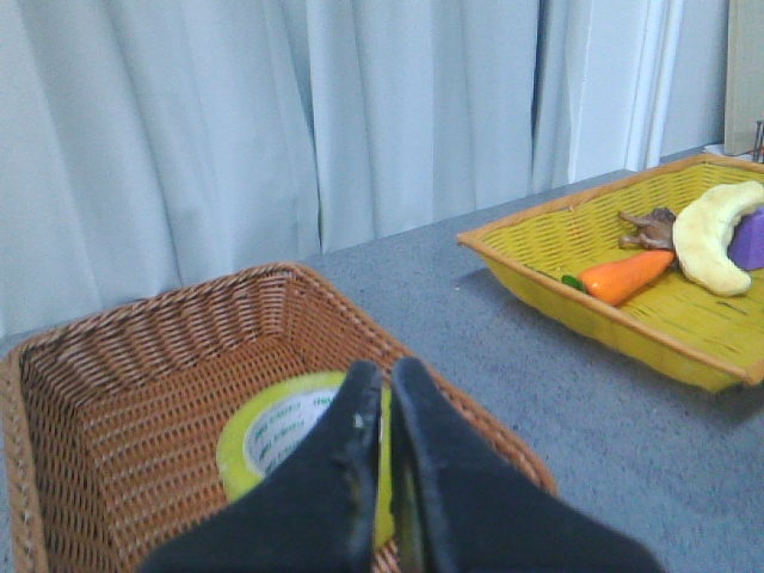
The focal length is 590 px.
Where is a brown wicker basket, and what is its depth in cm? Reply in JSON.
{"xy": [121, 396], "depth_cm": 45.8}
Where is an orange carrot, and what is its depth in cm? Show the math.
Pixel: (609, 281)
Endpoints: (624, 259), (635, 292)
Size in pixels = √((635 - 624)² + (292 - 259)²) = 35 px
Physical size ≈ 3.3 cm
Depth = focal length × physical size / size in pixels = 590 × 3.3 / 35 = 55.6 cm
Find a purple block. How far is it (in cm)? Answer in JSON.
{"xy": [746, 247], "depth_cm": 59.7}
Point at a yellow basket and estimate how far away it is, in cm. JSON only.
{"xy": [690, 352], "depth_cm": 39.3}
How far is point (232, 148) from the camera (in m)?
0.581
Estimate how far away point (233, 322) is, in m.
0.509
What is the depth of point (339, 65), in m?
0.617
